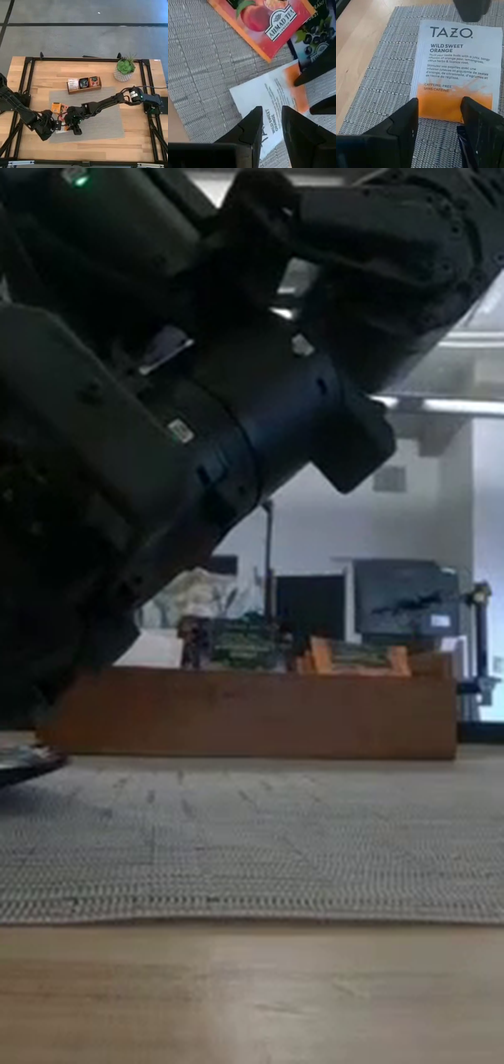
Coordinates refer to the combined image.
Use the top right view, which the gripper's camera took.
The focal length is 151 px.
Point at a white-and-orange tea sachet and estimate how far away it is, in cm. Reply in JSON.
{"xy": [458, 60], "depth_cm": 10.7}
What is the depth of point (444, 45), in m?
0.113
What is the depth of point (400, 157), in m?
0.063
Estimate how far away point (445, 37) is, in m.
0.116
